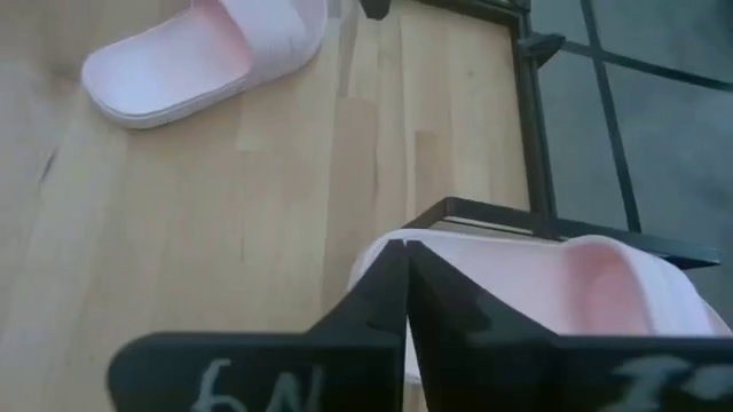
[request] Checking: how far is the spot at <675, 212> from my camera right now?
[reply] 169.5 cm
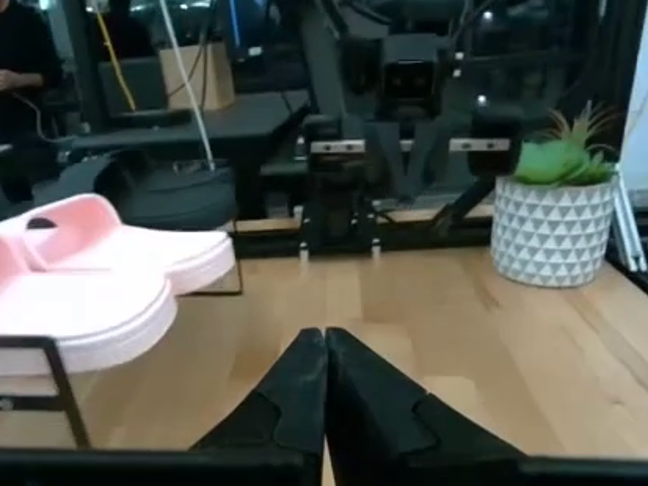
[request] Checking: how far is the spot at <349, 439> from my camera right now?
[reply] 7.9 cm
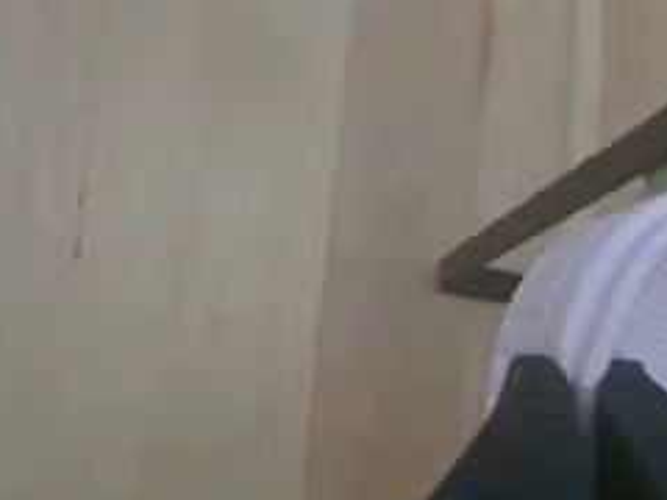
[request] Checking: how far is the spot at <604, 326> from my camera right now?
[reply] 10.5 cm
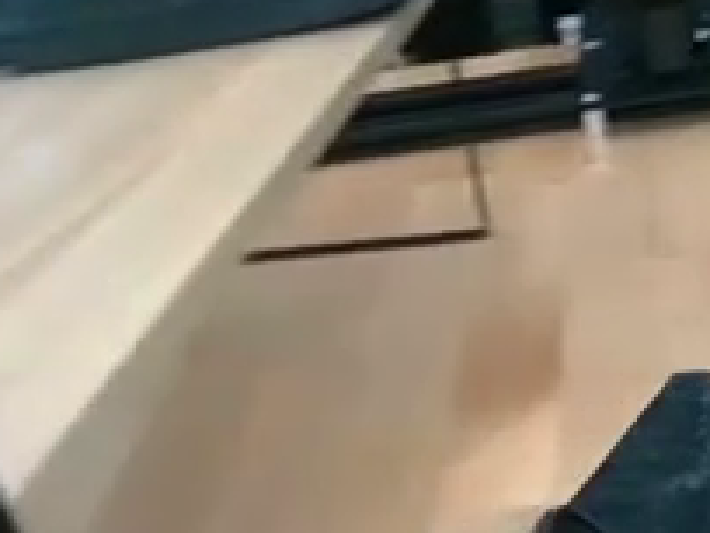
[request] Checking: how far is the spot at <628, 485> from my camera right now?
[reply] 7.5 cm
